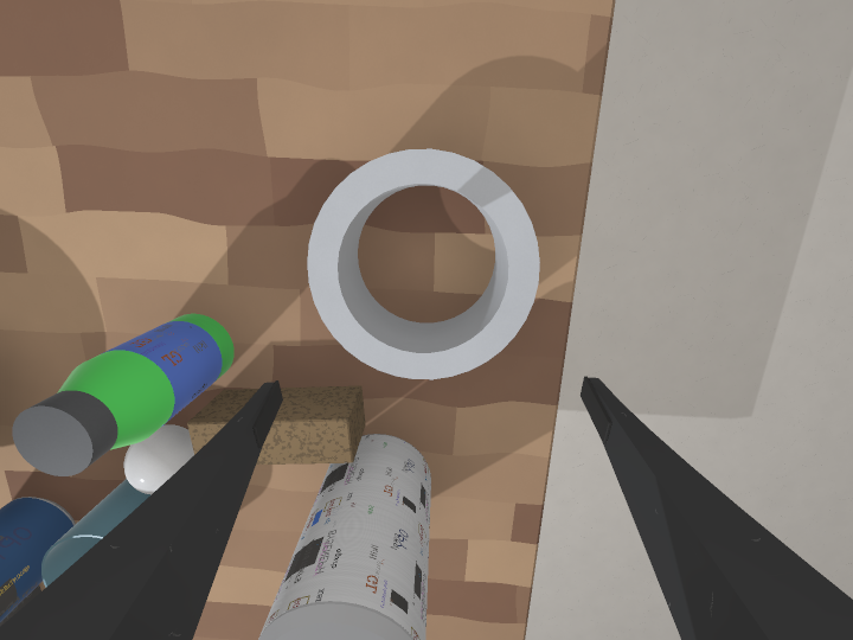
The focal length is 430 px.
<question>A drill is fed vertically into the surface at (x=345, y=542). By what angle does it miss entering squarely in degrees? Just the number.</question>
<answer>90</answer>
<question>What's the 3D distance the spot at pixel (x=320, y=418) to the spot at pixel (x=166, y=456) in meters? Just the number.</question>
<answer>0.096</answer>
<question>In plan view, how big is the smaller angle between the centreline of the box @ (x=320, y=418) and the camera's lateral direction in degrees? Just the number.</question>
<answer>3</answer>
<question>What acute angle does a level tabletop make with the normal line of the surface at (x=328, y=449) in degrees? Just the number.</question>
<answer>90</answer>
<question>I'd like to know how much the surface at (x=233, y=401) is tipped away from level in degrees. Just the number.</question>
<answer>90</answer>
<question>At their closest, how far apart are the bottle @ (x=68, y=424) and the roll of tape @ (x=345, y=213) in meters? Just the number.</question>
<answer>0.074</answer>
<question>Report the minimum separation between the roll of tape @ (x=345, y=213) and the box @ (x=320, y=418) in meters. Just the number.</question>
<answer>0.035</answer>
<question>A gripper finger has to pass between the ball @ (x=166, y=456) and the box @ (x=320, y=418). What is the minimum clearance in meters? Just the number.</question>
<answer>0.014</answer>
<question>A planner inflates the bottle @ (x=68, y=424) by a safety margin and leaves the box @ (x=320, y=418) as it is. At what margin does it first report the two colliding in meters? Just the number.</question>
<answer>0.008</answer>
